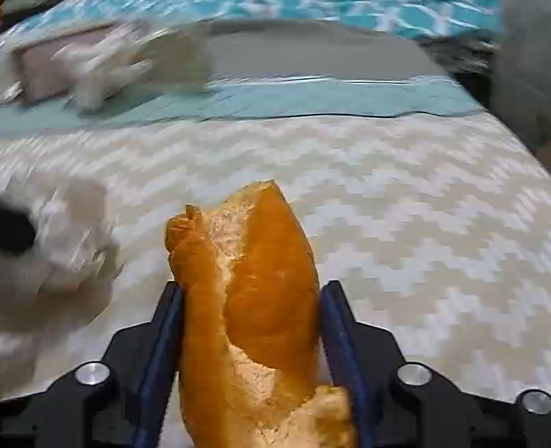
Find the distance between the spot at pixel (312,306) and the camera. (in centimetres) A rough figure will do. 11 cm
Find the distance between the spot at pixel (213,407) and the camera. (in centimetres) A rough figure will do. 9 cm
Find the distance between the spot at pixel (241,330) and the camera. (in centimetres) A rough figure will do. 10 cm
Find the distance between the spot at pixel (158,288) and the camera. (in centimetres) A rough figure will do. 17 cm
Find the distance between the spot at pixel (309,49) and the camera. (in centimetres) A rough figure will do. 46 cm
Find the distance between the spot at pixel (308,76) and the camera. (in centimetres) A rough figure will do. 38 cm
